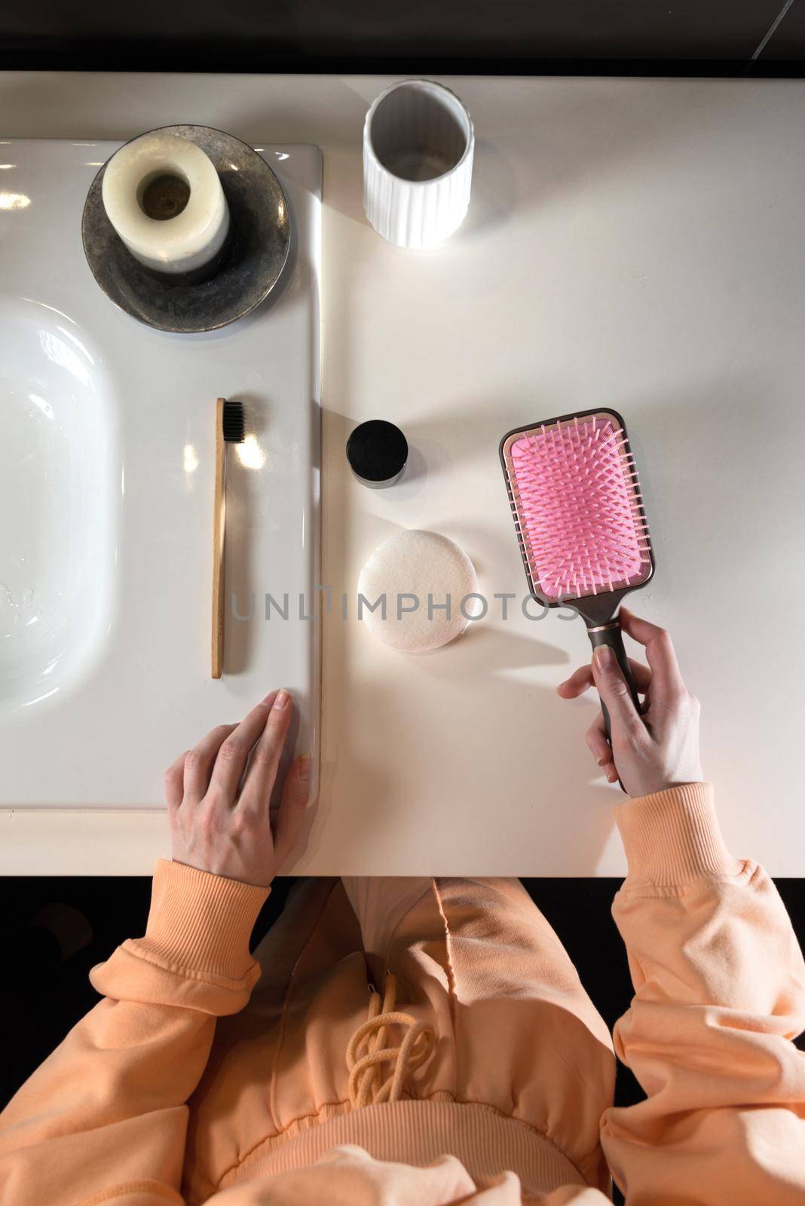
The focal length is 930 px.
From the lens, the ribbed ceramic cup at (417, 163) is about 62.7 centimetres away.
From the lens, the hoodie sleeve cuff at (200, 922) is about 60.6 centimetres away.
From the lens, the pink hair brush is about 60.5 centimetres away.
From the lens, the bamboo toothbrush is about 61.4 centimetres away.
